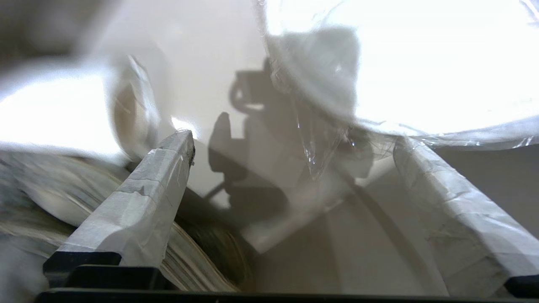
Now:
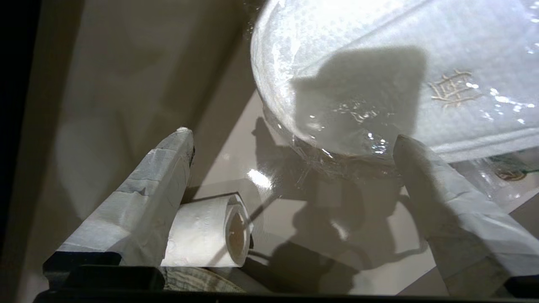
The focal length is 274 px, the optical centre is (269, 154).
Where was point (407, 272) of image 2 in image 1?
[329, 196]
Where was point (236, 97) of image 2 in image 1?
out of view
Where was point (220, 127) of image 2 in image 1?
out of view
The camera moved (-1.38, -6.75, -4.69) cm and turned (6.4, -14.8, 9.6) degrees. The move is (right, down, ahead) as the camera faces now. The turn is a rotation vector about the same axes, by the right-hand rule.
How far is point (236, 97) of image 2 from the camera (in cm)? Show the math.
In image 1: out of view, so can't triangulate
Depth ≈ 25.2 cm
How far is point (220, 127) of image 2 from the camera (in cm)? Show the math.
In image 1: out of view, so can't triangulate
Depth ≈ 26.7 cm
